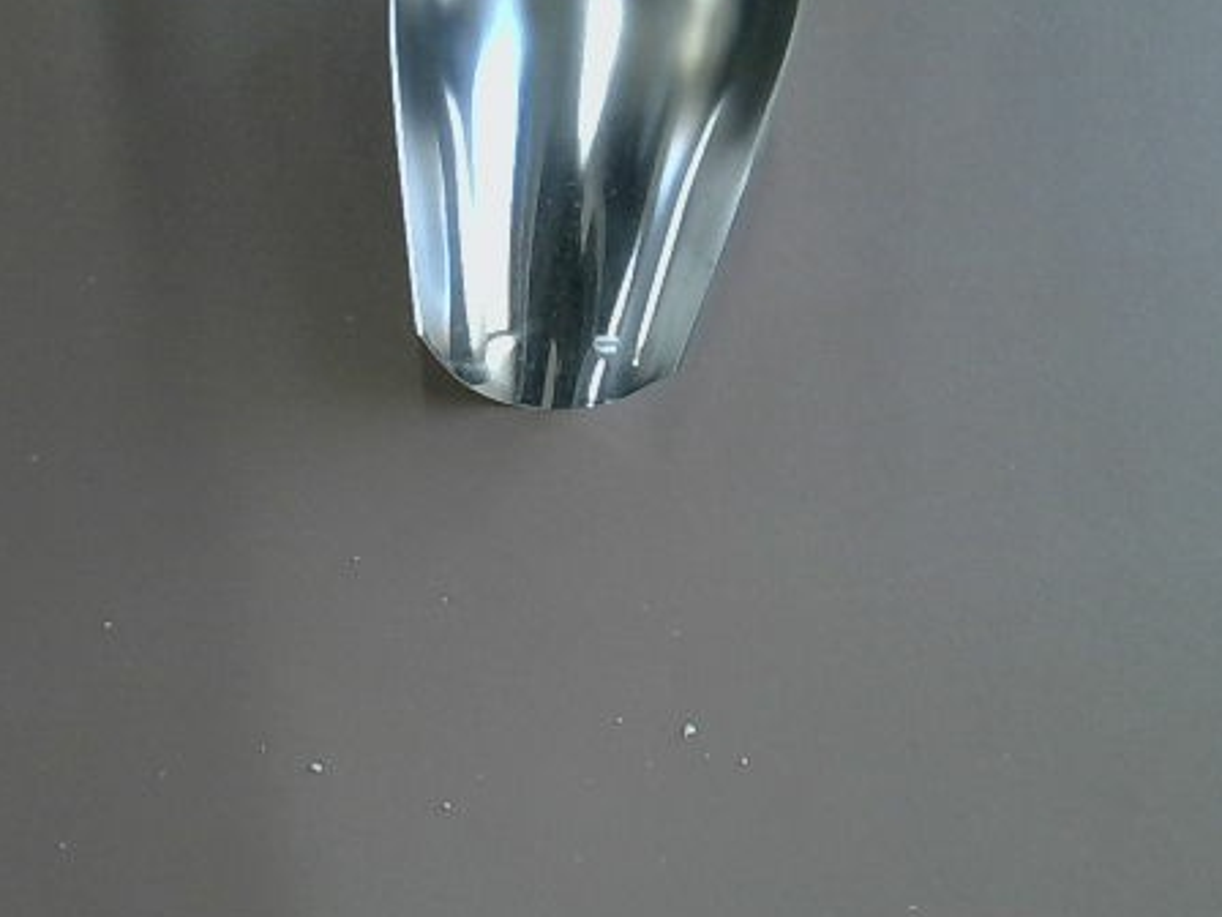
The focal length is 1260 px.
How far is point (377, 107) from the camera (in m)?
0.33
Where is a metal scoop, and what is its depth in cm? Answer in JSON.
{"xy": [582, 110], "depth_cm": 30.7}
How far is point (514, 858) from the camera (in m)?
0.35
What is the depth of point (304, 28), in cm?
33.1
